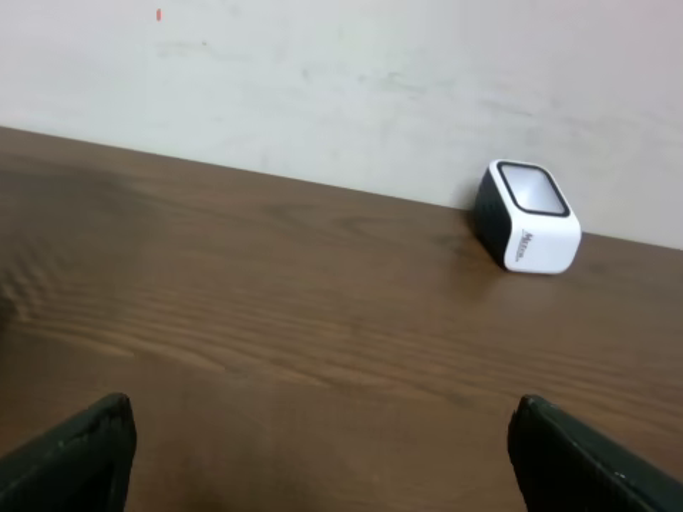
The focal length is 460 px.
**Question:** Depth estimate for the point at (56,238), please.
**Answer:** Estimated at 389 millimeters.

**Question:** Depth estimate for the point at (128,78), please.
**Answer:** Estimated at 539 millimeters.

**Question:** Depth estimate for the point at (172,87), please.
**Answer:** Estimated at 548 millimeters.

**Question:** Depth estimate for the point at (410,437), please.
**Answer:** Estimated at 301 millimeters.

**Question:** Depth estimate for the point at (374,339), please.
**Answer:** Estimated at 374 millimeters.

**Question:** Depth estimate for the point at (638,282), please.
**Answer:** Estimated at 562 millimeters.

